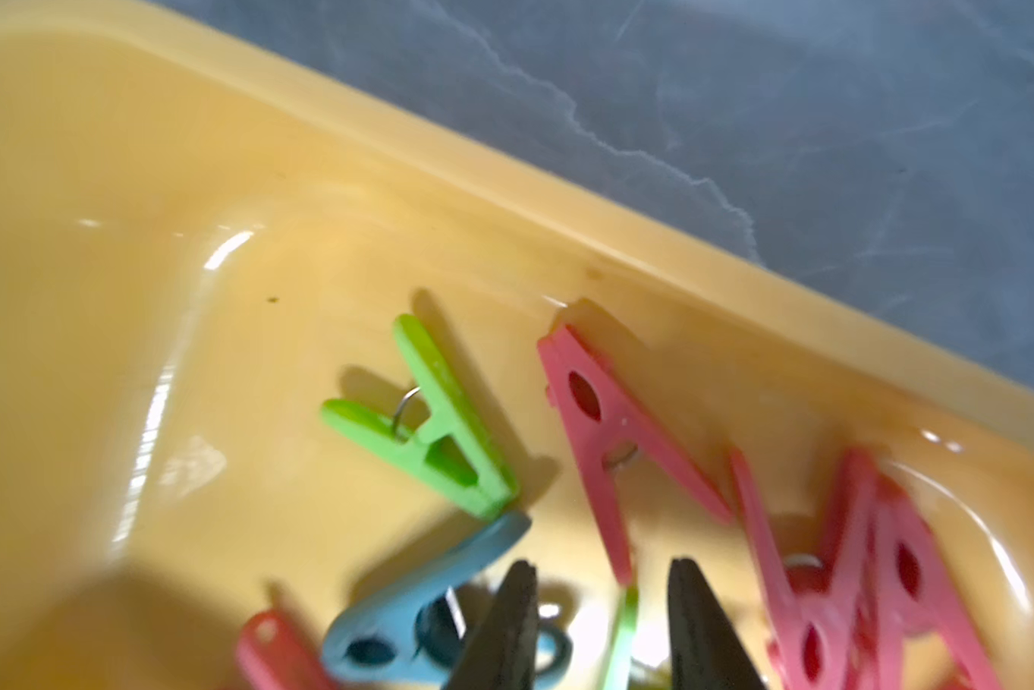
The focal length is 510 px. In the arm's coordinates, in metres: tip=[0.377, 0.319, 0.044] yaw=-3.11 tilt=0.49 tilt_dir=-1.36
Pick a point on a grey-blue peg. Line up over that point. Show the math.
Grey-blue peg: pixel (422, 612)
Where the gripper would land: (598, 538)
Offset right in the image ≈ -0.042 m
Offset up in the image ≈ -0.019 m
Image right, in the arm's axes = (cos(yaw), sin(yaw)) = (cos(-3.11), sin(-3.11)) = (-1.000, -0.032)
Image up, in the arm's axes = (-sin(yaw), cos(yaw)) = (0.032, -1.000)
Move = offset right × image right + offset up × image up = -0.042 × (-1.000, -0.032) + (-0.019) × (0.032, -1.000) = (0.041, 0.020) m
Target = tip + move = (0.377, 0.319) + (0.041, 0.020) = (0.418, 0.339) m
Length of the move = √(0.041² + 0.020²) = 0.046 m
Lined up before the move (within 0.02 m)? 0.046 ≥ 0.02, so no
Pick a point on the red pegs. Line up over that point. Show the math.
Red pegs: pixel (855, 594)
Where the gripper would land: (598, 538)
Offset right in the image ≈ 0.056 m
Offset up in the image ≈ -0.008 m
Image right, in the arm's axes = (cos(yaw), sin(yaw)) = (cos(-3.11), sin(-3.11)) = (-1.000, -0.032)
Image up, in the arm's axes = (-sin(yaw), cos(yaw)) = (0.032, -1.000)
Move = offset right × image right + offset up × image up = 0.056 × (-1.000, -0.032) + (-0.008) × (0.032, -1.000) = (-0.056, 0.006) m
Target = tip + move = (0.377, 0.319) + (-0.056, 0.006) = (0.321, 0.325) m
Length of the move = √((-0.056)² + 0.006²) = 0.056 m
Lined up before the move (within 0.02 m)? 0.056 ≥ 0.02, so no
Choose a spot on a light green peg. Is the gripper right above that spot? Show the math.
Light green peg: pixel (620, 649)
Where the gripper would land: (598, 538)
Offset right in the image ≈ 0.005 m
Offset up in the image ≈ -0.027 m
Image right, in the arm's axes = (cos(yaw), sin(yaw)) = (cos(-3.11), sin(-3.11)) = (-1.000, -0.032)
Image up, in the arm's axes = (-sin(yaw), cos(yaw)) = (0.032, -1.000)
Move = offset right × image right + offset up × image up = 0.005 × (-1.000, -0.032) + (-0.027) × (0.032, -1.000) = (-0.006, 0.027) m
Target = tip + move = (0.377, 0.319) + (-0.006, 0.027) = (0.371, 0.346) m
Length of the move = √((-0.006)² + 0.027²) = 0.028 m
Lined up (within 0.02 m)? 0.028 ≥ 0.02, so no
